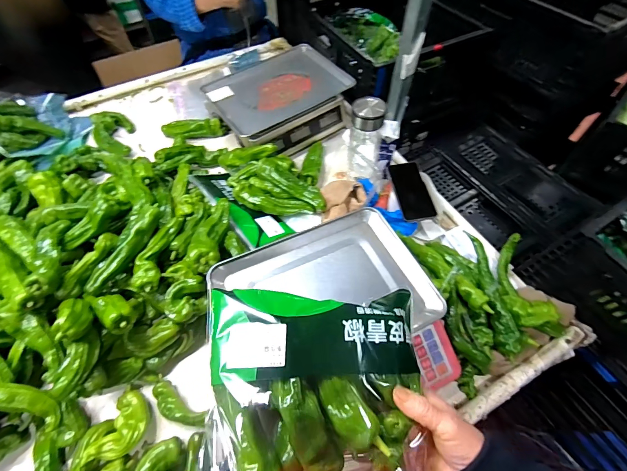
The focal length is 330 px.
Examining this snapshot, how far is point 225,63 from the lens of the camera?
1.071 m

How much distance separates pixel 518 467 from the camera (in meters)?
0.291

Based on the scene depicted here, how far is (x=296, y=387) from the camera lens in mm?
295

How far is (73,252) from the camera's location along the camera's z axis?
1.865ft

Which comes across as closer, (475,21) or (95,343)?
(95,343)

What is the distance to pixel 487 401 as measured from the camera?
20.11 inches

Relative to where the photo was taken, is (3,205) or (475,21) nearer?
(3,205)

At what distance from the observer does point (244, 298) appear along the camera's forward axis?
1.138 ft

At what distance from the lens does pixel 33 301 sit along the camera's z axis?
49.7 centimetres

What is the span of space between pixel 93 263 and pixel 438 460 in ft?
1.854

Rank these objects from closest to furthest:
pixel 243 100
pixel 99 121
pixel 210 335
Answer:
1. pixel 210 335
2. pixel 243 100
3. pixel 99 121

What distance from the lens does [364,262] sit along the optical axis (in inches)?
21.96

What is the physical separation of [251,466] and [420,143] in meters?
1.024

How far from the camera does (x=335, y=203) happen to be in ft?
2.265

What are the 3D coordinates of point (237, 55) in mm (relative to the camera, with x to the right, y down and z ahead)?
(-256, -606, 1096)

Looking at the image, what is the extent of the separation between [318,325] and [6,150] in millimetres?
939

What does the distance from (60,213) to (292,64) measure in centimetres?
63.8

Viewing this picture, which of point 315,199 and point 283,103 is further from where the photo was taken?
point 283,103

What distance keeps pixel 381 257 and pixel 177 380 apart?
41.1 cm

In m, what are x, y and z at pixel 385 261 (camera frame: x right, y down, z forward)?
(0.123, 0.044, 0.561)

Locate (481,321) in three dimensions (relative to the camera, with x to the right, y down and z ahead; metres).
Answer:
(0.290, 0.149, 0.563)

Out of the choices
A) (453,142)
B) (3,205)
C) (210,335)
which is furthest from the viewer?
(453,142)

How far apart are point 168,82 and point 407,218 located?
86.8 cm
